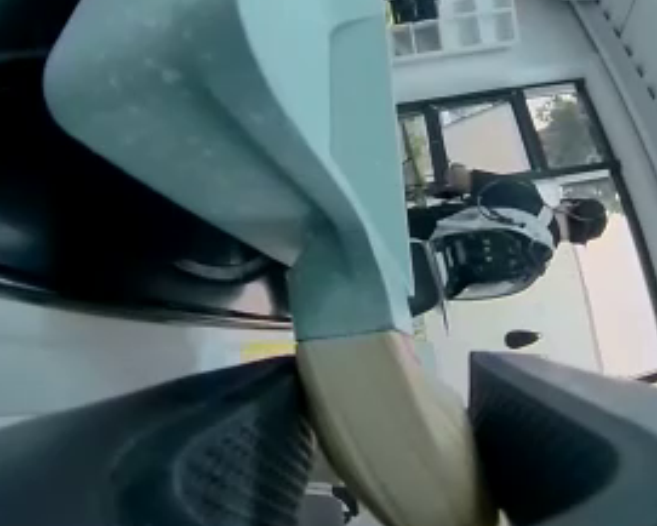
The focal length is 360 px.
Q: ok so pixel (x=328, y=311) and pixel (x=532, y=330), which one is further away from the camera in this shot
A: pixel (x=532, y=330)
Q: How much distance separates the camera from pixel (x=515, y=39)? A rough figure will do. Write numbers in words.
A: two hundred forty-seven centimetres
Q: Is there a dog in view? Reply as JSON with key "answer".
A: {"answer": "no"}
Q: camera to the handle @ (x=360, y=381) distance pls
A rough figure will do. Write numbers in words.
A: nine centimetres
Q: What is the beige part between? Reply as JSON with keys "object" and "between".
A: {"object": "beige part", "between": "two dark gripper fingers"}
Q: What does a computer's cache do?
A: It keeps frequently used data close at hand so it can be accessed faster.
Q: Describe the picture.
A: A gripper holds a teal object by its beige end, with a person in dark clothing near large windows in the background, which appears turned sideways.
